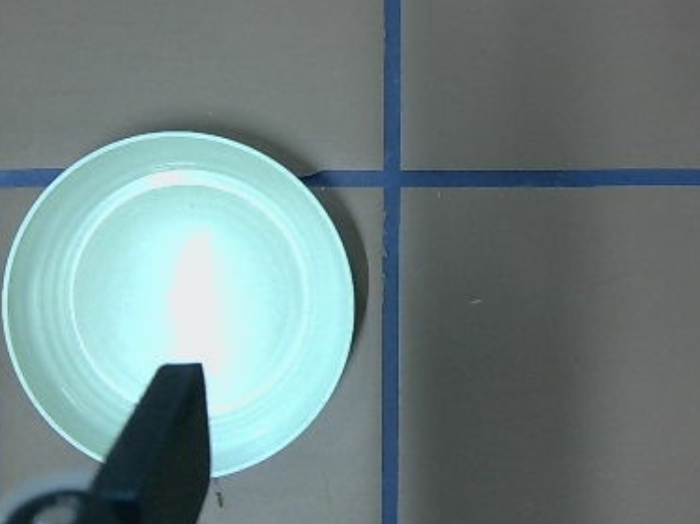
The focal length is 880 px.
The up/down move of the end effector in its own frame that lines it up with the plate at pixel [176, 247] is 7.9 centimetres down.
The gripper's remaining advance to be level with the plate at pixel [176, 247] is 33.8 centimetres.
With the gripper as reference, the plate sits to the left.
